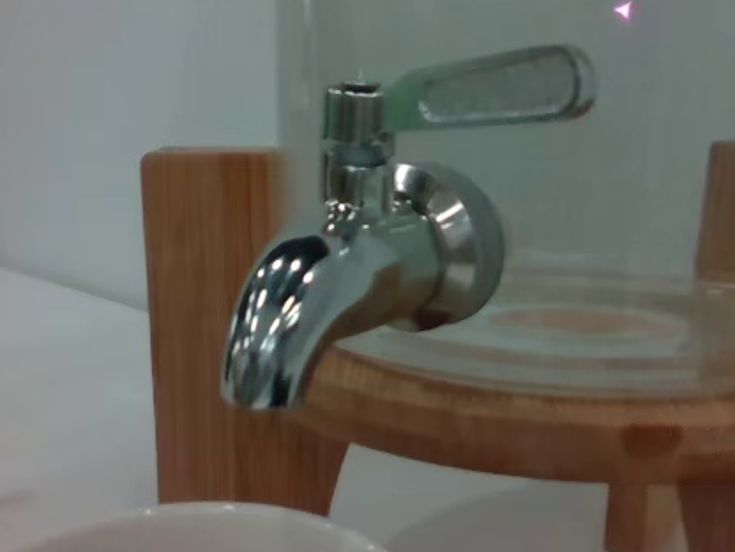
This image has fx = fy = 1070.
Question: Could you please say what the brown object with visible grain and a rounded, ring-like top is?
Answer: A wooden stand

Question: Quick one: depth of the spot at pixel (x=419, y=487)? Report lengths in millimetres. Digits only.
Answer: 415

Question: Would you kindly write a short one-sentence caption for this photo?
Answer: A shiny metal tap on a clear glass drink dispenser sits on a wooden stand above a white cup.

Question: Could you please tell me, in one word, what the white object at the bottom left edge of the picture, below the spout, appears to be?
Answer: Cup

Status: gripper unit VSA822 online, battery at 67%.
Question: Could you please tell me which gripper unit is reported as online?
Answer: The gripper unit reported as online is VSA822.

